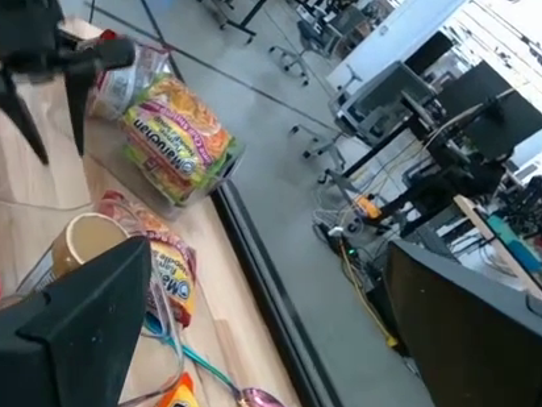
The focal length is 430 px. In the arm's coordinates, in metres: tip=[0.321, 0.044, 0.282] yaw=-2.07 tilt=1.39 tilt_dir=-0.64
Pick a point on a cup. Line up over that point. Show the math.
Cup: at (88, 240)
Going straight down, the gripper lands: below the image
Offset right in the image ≈ -0.007 m
Offset up in the image ≈ 0.167 m
Image right, in the arm's axes = (cos(yaw), sin(yaw)) = (cos(-2.07), sin(-2.07)) = (-0.479, -0.878)
Image up, in the arm's axes = (-sin(yaw), cos(yaw)) = (0.878, -0.479)
Move = offset right × image right + offset up × image up = -0.007 × (-0.479, -0.878) + 0.167 × (0.878, -0.479) = (0.150, -0.074) m
Target = tip + move = (0.321, 0.044) + (0.150, -0.074) = (0.471, -0.030) m
Distance to move = √(0.150² + (-0.074)²) = 0.167 m
Lined up before moving (within 0.02 m)? 0.167 ≥ 0.02, so no
